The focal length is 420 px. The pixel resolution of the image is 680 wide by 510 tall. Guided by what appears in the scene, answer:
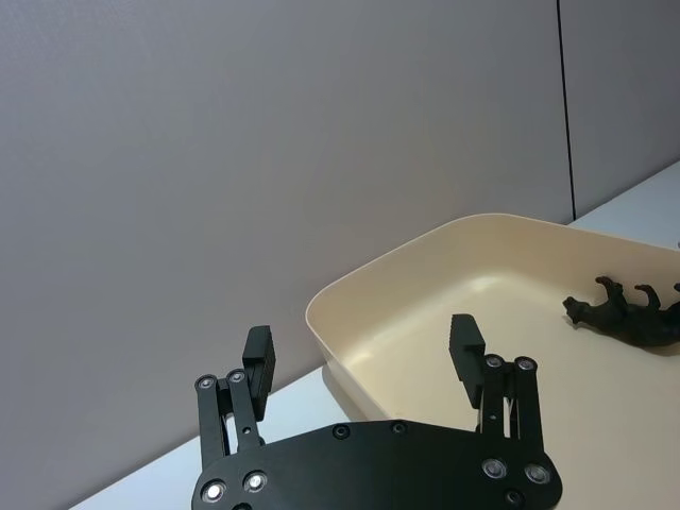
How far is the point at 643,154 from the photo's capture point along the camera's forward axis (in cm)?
63.5

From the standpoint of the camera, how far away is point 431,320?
43.3 cm

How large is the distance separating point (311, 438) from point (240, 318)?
0.268m

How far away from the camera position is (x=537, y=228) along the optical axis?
404 millimetres

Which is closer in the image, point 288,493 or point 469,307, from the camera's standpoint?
point 288,493

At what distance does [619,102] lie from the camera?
22.97 inches

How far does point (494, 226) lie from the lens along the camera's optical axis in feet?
1.457

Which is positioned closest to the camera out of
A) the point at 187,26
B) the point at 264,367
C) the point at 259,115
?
the point at 264,367

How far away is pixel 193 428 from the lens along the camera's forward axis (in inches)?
14.74

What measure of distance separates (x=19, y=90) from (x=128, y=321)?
0.575 feet

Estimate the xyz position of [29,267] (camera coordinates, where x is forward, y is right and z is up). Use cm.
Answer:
(28.9, -21.8, -1.3)

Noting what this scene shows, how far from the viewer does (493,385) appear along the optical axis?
14.7 centimetres

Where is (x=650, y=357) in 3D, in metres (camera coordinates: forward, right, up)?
(0.328, 0.244, -0.086)

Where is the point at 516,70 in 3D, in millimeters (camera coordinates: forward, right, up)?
(479, 202, 205)

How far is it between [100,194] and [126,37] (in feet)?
0.365

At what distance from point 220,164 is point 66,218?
117mm

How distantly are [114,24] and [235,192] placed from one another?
0.466ft

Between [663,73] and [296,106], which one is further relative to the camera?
[663,73]

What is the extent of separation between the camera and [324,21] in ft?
1.170

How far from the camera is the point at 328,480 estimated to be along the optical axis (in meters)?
0.109

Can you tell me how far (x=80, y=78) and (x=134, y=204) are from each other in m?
0.091

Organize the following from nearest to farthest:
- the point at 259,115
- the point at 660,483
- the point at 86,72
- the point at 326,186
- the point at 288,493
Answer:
the point at 288,493, the point at 660,483, the point at 86,72, the point at 259,115, the point at 326,186

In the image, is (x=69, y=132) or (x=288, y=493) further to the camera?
(x=69, y=132)
